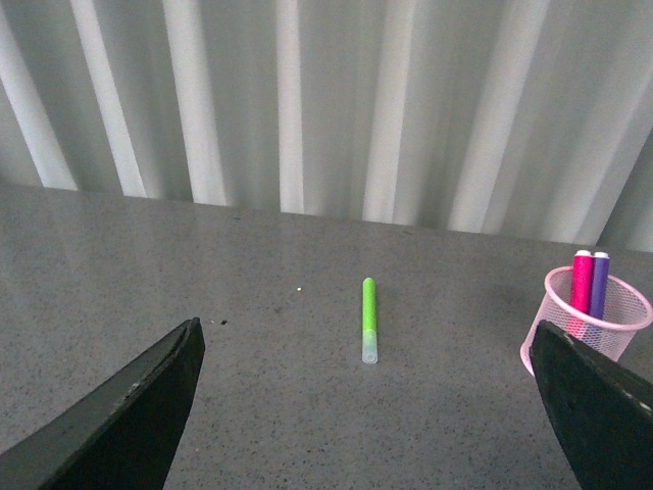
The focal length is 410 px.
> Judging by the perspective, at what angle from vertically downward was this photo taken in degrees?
59
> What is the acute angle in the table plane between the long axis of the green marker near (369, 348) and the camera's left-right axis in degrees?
86
